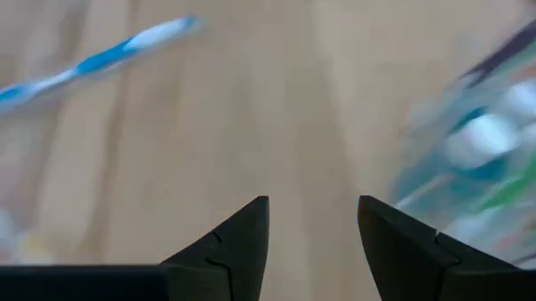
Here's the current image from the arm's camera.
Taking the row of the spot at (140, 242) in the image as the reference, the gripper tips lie above it.
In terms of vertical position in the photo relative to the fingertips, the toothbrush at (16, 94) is further up.
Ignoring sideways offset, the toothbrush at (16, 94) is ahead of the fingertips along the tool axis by 14.6 cm.
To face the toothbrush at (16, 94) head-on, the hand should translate 23.6 cm left and 2.2 cm up.
